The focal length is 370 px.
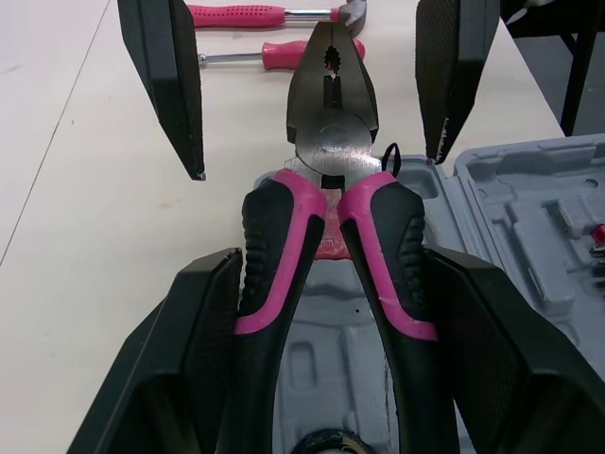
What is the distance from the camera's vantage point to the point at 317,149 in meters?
0.10

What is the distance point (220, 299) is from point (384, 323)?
0.04 metres

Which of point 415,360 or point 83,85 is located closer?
point 415,360

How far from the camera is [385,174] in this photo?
9.6cm

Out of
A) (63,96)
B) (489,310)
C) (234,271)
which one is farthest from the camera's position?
(63,96)

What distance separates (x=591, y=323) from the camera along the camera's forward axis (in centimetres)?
18.8

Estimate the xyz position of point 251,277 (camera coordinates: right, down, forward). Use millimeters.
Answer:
(-11, 11, 84)

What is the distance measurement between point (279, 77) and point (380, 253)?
11.23 inches

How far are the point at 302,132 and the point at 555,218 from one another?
0.19 metres

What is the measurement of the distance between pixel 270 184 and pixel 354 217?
0.93 inches

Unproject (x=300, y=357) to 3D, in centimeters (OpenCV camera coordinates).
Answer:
(0.1, 6.7, 19.5)

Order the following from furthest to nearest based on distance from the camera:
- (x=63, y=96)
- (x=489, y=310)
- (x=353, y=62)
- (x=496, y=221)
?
(x=63, y=96)
(x=496, y=221)
(x=353, y=62)
(x=489, y=310)

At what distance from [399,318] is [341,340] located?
0.13 metres

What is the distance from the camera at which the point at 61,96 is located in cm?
35.4

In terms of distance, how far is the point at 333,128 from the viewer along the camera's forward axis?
0.351 ft

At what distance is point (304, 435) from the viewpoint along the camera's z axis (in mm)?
176

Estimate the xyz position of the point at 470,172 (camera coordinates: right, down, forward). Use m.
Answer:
(0.110, -0.037, 0.235)

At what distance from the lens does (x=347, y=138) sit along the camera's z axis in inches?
4.12

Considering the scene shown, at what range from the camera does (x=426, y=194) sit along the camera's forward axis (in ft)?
0.77

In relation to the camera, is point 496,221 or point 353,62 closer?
point 353,62

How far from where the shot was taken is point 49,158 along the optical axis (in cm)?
31.2

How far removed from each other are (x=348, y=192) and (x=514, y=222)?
0.555ft

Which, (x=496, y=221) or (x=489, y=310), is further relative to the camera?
(x=496, y=221)
